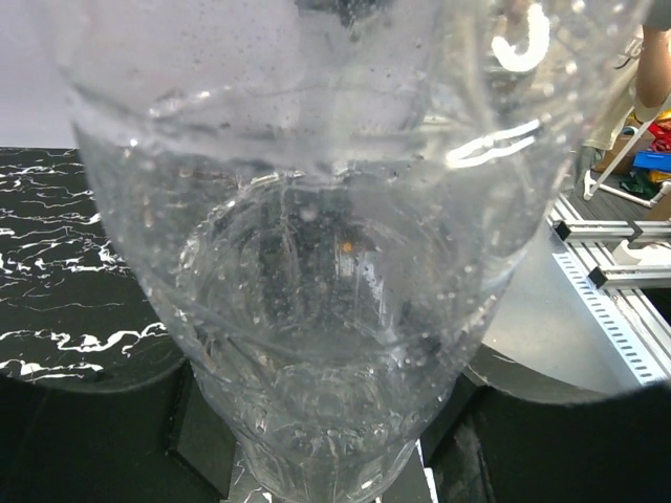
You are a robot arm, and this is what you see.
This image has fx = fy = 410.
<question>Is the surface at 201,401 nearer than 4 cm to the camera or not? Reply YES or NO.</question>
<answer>NO</answer>
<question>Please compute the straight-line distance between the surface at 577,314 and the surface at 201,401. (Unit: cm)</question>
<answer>Approximately 67.4 cm</answer>
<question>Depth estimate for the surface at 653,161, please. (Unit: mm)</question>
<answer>Approximately 2430 mm</answer>
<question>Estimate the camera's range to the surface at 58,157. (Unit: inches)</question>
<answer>Approximately 27.2 in</answer>
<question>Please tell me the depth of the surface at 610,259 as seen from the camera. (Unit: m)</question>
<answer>Approximately 0.726 m</answer>
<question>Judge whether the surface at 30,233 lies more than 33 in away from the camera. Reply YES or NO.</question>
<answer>NO</answer>
